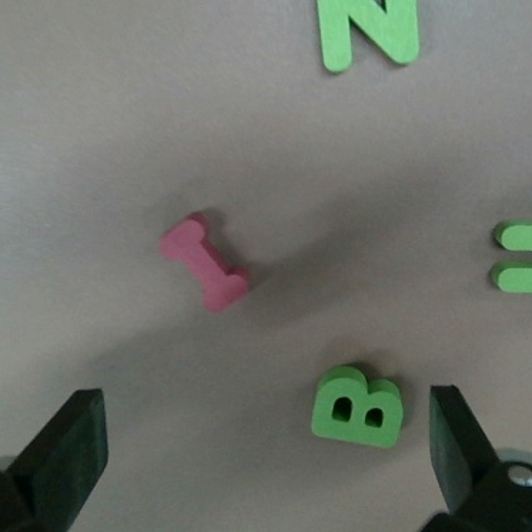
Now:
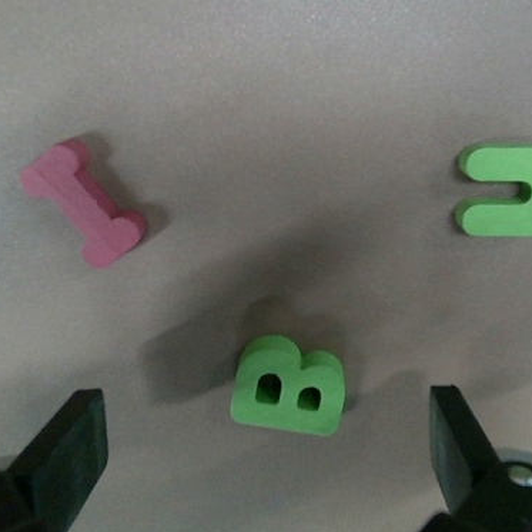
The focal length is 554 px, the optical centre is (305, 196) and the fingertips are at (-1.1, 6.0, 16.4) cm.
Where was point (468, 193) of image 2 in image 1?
[502, 257]
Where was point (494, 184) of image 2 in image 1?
[522, 252]
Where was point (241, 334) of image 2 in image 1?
[321, 365]
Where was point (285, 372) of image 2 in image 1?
[355, 396]
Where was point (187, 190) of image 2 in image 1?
[283, 252]
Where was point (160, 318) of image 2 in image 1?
[257, 351]
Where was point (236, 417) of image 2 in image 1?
[315, 431]
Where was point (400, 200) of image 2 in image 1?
[448, 262]
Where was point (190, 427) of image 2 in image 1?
[278, 438]
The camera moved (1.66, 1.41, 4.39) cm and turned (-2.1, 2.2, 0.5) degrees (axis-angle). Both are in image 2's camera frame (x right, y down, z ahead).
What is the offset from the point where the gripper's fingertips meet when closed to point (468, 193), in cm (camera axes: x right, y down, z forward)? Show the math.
Match in image 1: (502, 257)
Lens distortion: small
Corrected for the turn = (502, 257) rotated by (2.1, -2.2, -0.5) degrees = (478, 234)
Disparity in y = 234 - 193 = 41 px
Pixels from centre = 234 - 196 = 38 px
Depth = (focal length * move down - pixels from centre * move ahead) / disparity = (554 * 1.41 - 38 * 4.39) / 41 = (781.14 - 166.82) / 41 = 614.32 / 41 = 15.0 cm
Right of the camera = (x - centre x) * depth / focal length = (468 - 305) * 15.0 / 554 = 4.4 cm
Down from the camera = (y - centre y) * depth / focal length = (193 - 196) * 15.0 / 554 = -0.1 cm
Offset = (right, down, depth) - fingertips = (4.4, -0.1, 15.0) - (-1.1, 6.0, 16.4) = (5.5, -6.1, -1.4) cm
If I closed now, would that point be between the fingertips? no
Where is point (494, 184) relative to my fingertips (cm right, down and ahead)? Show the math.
Match in image 1: (522, 252)
Lens distortion: small
Corrected for the turn = (522, 252) rotated by (2.1, -2.2, -0.5) degrees = (498, 229)
Disparity in y = 229 - 184 = 45 px
Pixels from centre = 229 - 196 = 33 px
Depth = (focal length * move down - pixels from centre * move ahead) / disparity = (554 * 1.41 - 33 * 4.39) / 45 = (781.14 - 144.87) / 45 = 636.27 / 45 = 14.1 cm
Right of the camera = (x - centre x) * depth / focal length = (494 - 305) * 14.1 / 554 = 4.8 cm
Down from the camera = (y - centre y) * depth / focal length = (184 - 196) * 14.1 / 554 = -0.3 cm
Offset = (right, down, depth) - fingertips = (4.8, -0.3, 14.1) - (-1.1, 6.0, 16.4) = (5.9, -6.3, -2.3) cm
If I closed now, would that point be between the fingertips? no
